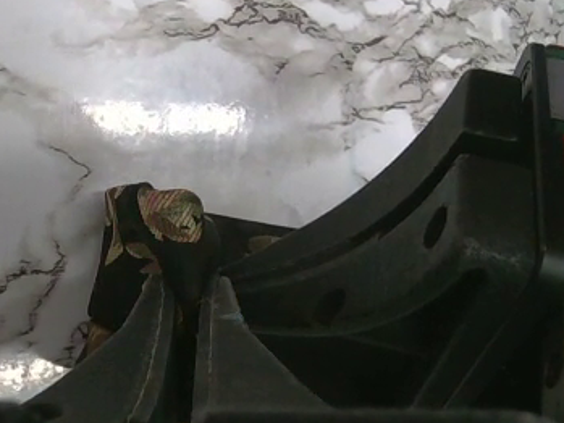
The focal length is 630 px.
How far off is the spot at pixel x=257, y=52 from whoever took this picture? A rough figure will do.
22 centimeters
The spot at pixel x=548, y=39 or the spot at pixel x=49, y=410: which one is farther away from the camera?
the spot at pixel x=548, y=39
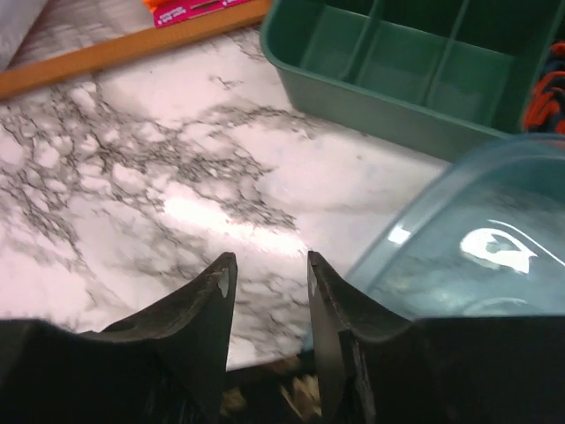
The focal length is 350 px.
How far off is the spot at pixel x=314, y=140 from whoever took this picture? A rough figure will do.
31 centimeters
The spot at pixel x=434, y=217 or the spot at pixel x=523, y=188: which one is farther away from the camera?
the spot at pixel x=523, y=188
